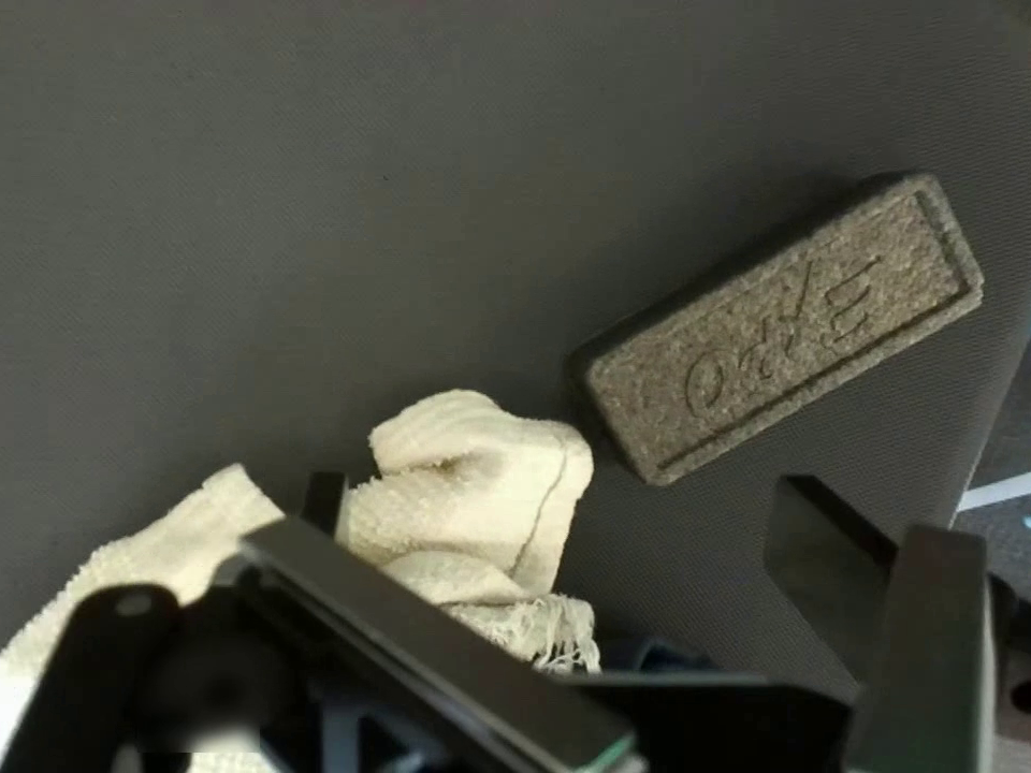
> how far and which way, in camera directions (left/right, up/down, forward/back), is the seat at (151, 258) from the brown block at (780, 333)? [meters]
0.202 m left, 0.024 m up, 0.005 m back.
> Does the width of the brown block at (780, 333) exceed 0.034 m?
Yep.
